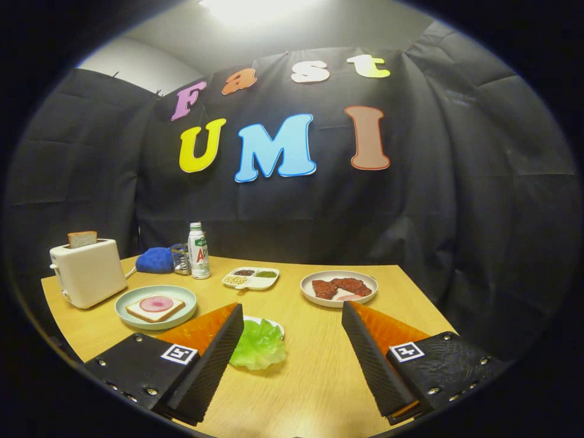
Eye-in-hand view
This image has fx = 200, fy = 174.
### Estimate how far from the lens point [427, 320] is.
11.2 inches

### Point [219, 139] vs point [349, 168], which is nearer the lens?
point [349, 168]

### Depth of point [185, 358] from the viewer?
2.1 inches

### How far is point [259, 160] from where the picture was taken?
31.0 inches

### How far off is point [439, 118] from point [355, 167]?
20.2 inches

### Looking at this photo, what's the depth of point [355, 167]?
27.7 inches

